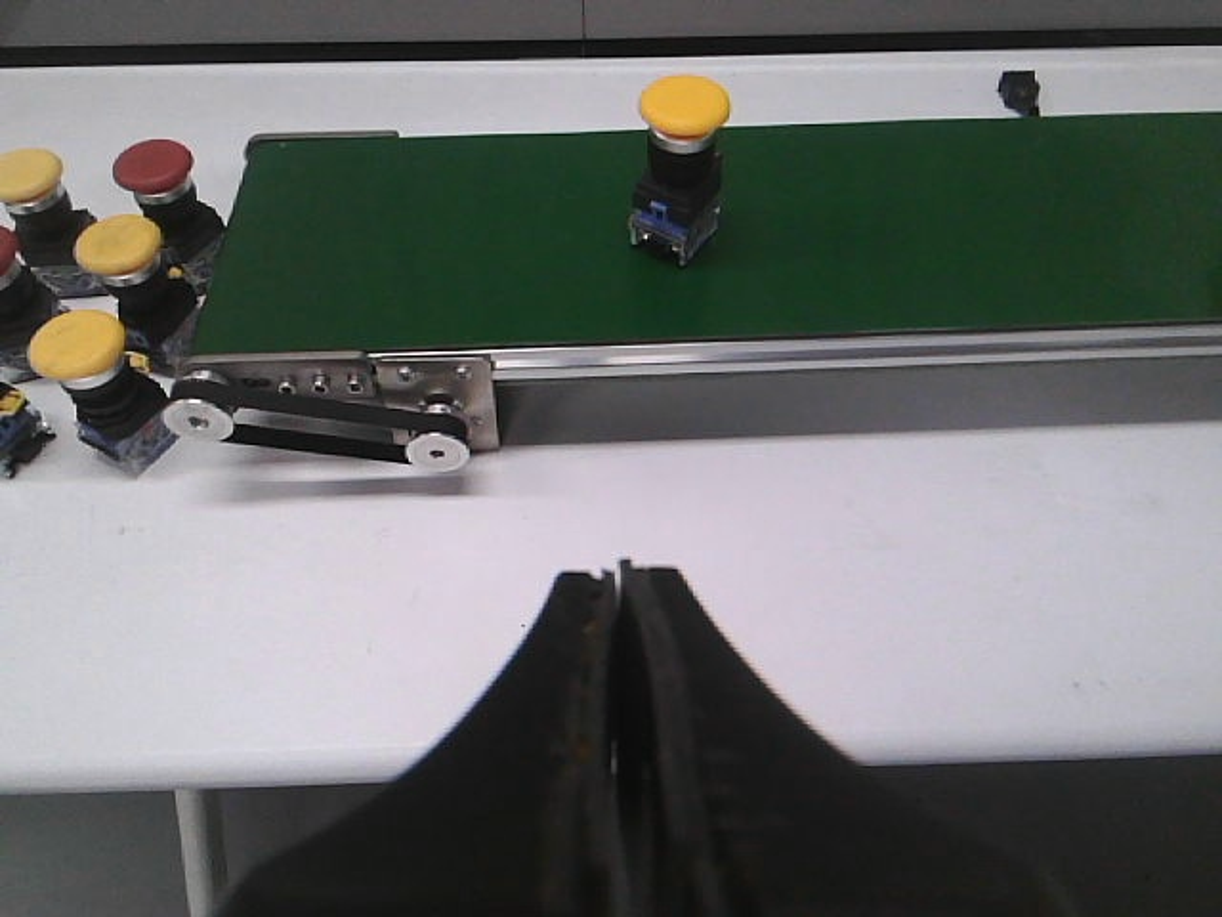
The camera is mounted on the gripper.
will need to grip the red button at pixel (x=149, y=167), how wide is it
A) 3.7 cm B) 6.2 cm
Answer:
A
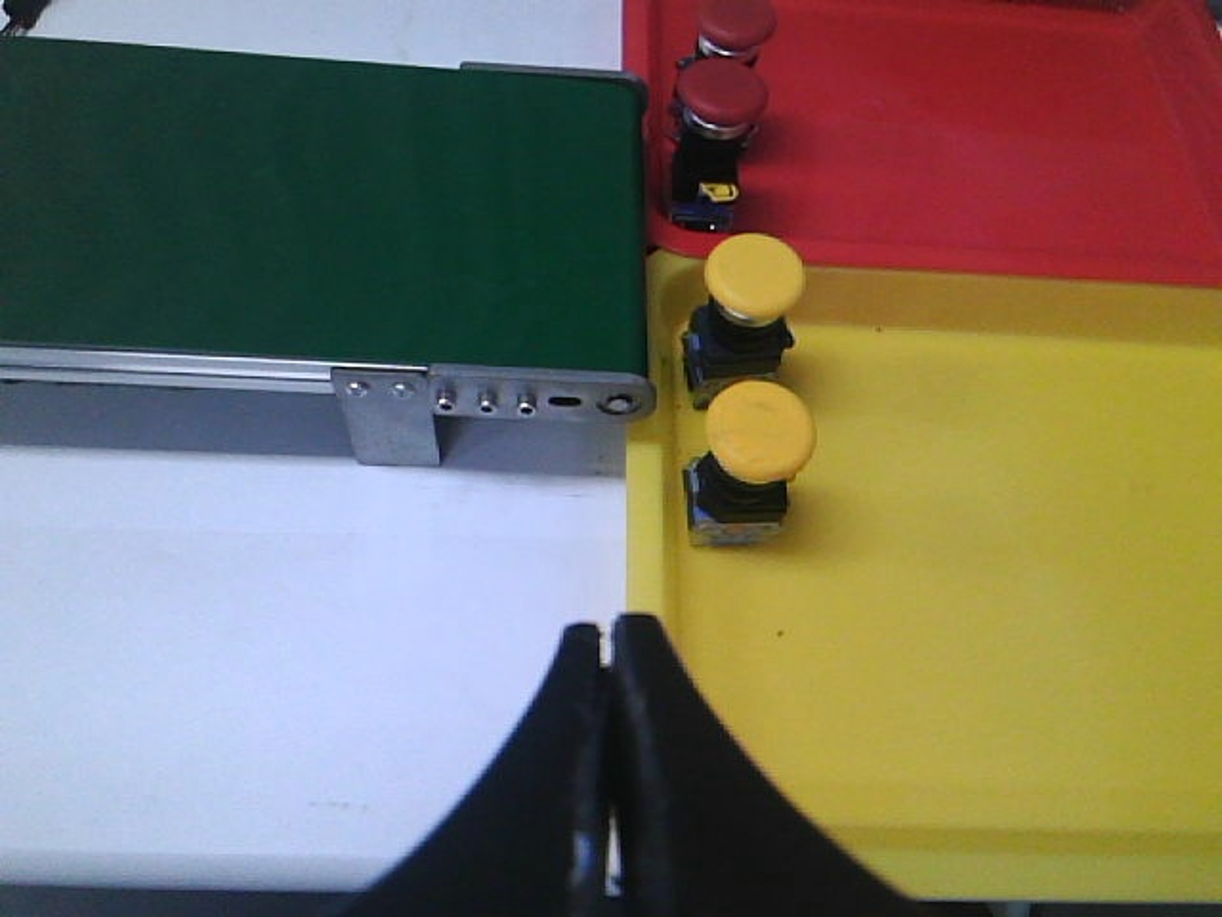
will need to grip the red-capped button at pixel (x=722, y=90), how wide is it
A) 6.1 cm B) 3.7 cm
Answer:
B
